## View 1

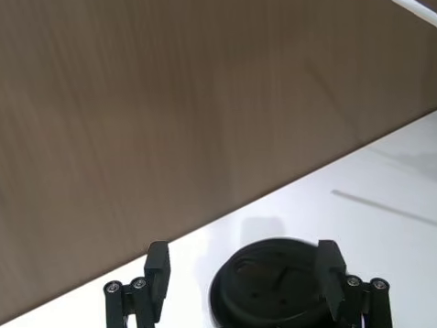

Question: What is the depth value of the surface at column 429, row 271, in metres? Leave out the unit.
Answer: 0.313

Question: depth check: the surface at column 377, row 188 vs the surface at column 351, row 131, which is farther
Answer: surface at column 351, row 131

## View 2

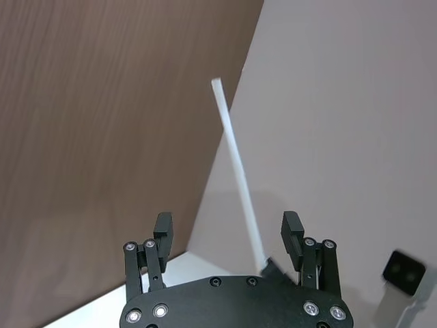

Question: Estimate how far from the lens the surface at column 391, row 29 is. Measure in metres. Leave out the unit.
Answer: 0.482

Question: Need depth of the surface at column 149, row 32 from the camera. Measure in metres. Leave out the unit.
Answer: 0.420

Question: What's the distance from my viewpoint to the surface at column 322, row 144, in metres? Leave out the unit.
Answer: 0.575

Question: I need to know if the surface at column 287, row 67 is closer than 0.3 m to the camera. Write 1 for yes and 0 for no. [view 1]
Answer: 0

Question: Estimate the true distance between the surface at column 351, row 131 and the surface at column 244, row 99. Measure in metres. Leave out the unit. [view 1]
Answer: 0.207

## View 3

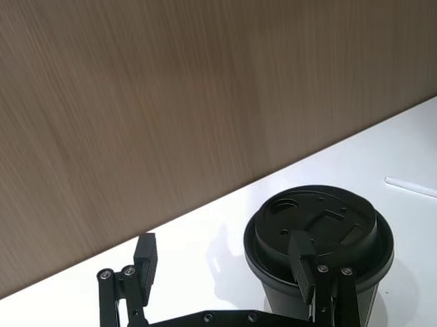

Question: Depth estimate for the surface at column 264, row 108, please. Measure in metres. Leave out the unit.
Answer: 0.425

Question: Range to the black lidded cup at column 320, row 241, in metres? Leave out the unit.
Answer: 0.180

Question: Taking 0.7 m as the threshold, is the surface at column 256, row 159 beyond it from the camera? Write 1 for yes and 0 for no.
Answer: 0

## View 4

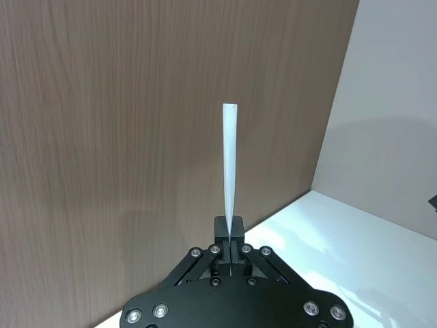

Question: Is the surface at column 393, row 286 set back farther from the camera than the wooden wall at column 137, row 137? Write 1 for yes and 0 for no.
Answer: 1

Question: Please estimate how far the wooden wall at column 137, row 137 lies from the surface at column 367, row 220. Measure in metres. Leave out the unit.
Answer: 0.696

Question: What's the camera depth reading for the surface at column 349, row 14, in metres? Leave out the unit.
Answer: 0.637

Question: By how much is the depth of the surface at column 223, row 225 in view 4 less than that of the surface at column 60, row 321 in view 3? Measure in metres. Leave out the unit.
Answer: 0.135

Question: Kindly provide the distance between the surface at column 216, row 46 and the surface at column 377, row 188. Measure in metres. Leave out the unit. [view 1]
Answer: 0.258

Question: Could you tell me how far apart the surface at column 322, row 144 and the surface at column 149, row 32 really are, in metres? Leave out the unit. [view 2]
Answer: 0.402

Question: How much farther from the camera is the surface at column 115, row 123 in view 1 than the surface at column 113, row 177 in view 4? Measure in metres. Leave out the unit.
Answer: 0.058

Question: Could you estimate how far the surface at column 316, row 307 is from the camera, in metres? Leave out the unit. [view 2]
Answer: 0.102

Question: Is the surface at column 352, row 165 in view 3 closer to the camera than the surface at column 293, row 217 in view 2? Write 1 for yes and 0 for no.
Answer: 0

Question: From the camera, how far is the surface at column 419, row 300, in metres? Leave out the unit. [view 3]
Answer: 0.249

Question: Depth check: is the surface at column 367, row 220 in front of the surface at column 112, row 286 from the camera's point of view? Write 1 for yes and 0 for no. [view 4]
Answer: 0

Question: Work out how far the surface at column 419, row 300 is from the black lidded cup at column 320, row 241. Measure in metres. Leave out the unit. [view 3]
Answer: 0.136

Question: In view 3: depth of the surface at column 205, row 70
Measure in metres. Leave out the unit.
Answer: 0.369

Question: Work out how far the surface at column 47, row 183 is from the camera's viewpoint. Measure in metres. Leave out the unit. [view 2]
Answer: 0.344

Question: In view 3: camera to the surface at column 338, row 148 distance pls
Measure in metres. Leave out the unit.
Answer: 0.475

